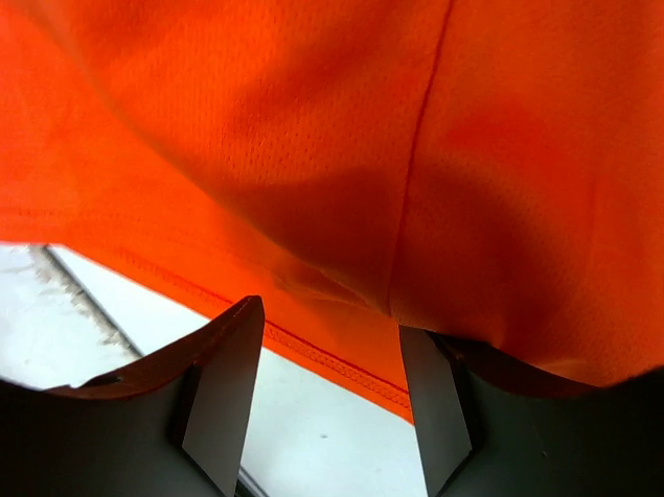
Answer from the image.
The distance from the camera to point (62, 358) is 272 millimetres.
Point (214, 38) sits 101 millimetres from the camera.
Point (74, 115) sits 145 millimetres from the camera.
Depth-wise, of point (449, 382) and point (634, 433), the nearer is point (634, 433).
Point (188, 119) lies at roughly 114 millimetres from the camera.
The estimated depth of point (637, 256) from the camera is 105 millimetres.
